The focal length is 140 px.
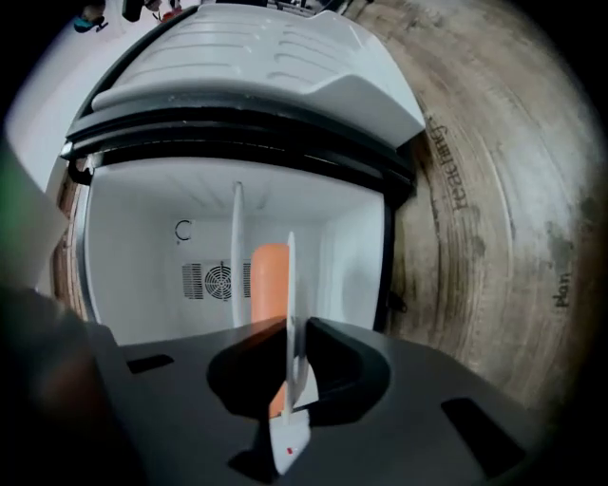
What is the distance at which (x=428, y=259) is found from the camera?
18.8 cm

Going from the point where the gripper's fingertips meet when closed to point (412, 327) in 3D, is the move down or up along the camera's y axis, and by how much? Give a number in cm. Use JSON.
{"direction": "down", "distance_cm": 9.9}

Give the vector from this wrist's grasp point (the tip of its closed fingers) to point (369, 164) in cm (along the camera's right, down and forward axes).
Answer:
(7.6, -13.9, 2.8)

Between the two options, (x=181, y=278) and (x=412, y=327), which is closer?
(x=412, y=327)

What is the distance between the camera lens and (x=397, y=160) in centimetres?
13.8

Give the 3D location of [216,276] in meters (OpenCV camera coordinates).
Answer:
(-0.205, 0.074, 0.298)

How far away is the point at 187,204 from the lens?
0.205m

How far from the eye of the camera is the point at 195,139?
0.283 ft

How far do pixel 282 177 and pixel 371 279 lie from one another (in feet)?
0.620

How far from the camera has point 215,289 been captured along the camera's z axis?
299 millimetres

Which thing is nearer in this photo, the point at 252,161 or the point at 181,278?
the point at 252,161

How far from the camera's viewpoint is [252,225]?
29.8cm

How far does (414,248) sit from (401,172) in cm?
13.1

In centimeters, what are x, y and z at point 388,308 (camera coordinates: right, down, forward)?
(14.5, 11.0, 21.6)

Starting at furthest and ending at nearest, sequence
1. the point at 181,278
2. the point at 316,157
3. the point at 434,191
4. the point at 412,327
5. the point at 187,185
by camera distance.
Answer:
the point at 181,278, the point at 412,327, the point at 434,191, the point at 187,185, the point at 316,157

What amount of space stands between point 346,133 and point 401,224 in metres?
0.171

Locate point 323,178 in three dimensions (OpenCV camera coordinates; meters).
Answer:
(0.021, -0.074, 0.153)

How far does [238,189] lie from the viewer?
158 millimetres

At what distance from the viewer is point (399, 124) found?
0.105m

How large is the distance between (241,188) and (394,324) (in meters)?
0.338

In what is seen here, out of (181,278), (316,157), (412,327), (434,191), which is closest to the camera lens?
(316,157)

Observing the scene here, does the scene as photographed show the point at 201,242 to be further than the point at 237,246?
Yes

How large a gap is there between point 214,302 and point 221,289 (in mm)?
39

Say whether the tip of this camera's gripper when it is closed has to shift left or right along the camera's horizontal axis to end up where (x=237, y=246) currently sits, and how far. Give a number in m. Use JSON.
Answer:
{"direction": "left", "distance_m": 0.071}

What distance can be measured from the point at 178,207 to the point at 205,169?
158mm

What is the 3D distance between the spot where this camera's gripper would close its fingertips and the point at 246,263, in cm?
22.5

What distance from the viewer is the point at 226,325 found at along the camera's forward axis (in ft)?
1.021
